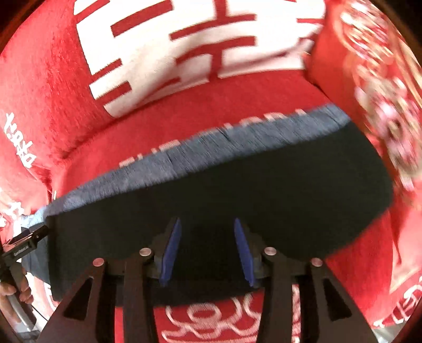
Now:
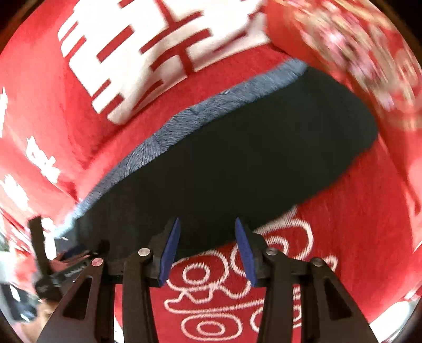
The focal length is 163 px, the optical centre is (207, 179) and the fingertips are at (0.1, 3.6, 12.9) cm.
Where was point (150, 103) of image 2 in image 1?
[157, 101]
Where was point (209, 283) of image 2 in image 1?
[217, 322]
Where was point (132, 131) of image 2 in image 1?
[129, 129]
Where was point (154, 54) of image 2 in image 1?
[185, 45]
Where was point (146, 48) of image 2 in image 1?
[179, 35]
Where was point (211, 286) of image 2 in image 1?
[219, 324]
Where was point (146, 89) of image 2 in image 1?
[160, 83]
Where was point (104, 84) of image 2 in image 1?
[111, 65]
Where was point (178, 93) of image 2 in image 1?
[195, 98]
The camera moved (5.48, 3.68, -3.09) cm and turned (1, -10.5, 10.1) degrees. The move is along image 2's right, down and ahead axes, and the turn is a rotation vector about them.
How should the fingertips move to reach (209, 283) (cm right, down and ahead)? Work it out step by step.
Match in image 1: (217, 322)
Lens distortion: too large to triangulate
Depth by eye ≈ 13.3 cm
Right of the camera ≈ 0.2 cm
Down from the camera ≈ 10.0 cm
Offset = (right, down, depth) - fingertips = (0.2, 10.0, 13.3) - (0.1, 3.6, 12.9) = (0.1, 6.4, 0.4) cm
Between the fingers? no
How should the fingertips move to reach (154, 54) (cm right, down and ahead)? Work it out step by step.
Match in image 1: (185, 45)
Lens distortion: too large to triangulate
Depth by eye ≈ 18.8 cm
Right of the camera ≈ -8.3 cm
Down from the camera ≈ -19.6 cm
Offset = (right, down, depth) - fingertips = (-8.3, -19.6, 18.8) - (0.1, 3.6, 12.9) = (-8.4, -23.2, 5.9) cm
Between the fingers? no
